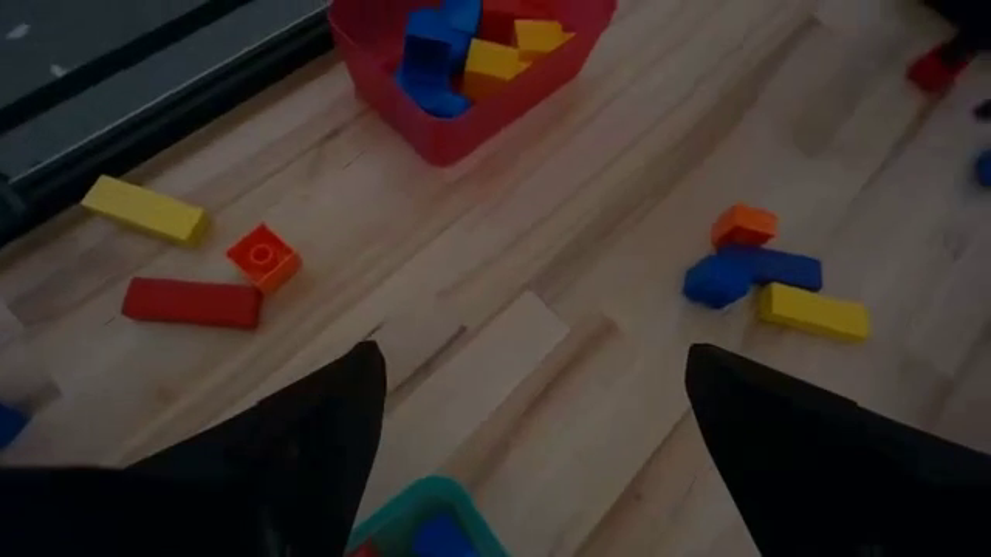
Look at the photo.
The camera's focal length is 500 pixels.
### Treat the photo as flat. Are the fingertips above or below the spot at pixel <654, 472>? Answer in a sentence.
The fingertips appear above the spot at pixel <654, 472> in the photo.

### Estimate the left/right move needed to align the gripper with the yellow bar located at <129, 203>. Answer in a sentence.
I'd say 25.2 centimeters to the left.

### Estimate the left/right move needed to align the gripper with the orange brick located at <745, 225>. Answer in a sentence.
I'd say 16.5 centimeters to the right.

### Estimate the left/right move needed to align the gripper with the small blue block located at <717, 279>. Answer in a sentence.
I'd say 13.7 centimeters to the right.

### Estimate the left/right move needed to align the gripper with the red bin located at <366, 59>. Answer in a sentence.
I'd say 9.8 centimeters to the left.

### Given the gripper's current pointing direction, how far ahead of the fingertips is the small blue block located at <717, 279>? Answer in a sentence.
The small blue block located at <717, 279> is 22.3 centimeters ahead.

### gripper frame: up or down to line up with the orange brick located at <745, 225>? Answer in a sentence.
For pointing at the orange brick located at <745, 225>, the required vertical shift in the gripper frame is down.

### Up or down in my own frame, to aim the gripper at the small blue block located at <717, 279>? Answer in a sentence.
For pointing at the small blue block located at <717, 279>, the required vertical shift in the gripper frame is down.

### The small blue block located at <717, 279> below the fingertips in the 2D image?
No.

